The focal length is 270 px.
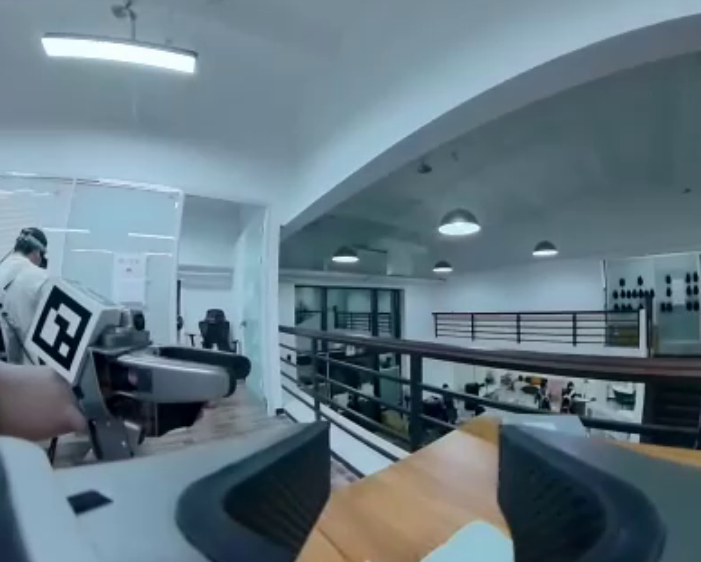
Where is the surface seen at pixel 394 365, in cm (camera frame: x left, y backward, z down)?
(-115.5, -720.9, 233.9)

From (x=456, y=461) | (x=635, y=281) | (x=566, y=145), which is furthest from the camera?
(x=635, y=281)

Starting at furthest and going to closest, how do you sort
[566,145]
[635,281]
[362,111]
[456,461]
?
[635,281] → [566,145] → [362,111] → [456,461]

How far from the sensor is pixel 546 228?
5106 millimetres

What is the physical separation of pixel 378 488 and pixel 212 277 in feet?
17.279

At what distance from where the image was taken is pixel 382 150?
64.05 inches

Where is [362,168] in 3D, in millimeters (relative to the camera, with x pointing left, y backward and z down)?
(-60, -1830, -775)

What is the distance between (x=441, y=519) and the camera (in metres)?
0.406

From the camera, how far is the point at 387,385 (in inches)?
256.56

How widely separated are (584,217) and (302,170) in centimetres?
563.2

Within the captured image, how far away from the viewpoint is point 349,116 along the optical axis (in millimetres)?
2067

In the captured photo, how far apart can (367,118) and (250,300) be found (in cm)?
254.4

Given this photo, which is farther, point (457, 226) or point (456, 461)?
point (457, 226)

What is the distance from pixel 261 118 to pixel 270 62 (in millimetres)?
768

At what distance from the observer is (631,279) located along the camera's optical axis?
4.265 meters

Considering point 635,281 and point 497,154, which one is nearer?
point 497,154

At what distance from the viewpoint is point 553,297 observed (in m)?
5.209

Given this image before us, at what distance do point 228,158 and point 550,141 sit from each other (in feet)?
13.428

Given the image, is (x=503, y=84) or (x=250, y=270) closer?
(x=503, y=84)

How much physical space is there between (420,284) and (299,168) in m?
5.197

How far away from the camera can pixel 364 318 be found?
682.8 cm

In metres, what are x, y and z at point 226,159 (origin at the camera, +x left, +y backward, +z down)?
(1.380, -2.845, -1.293)

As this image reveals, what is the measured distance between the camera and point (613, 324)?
423.6 centimetres
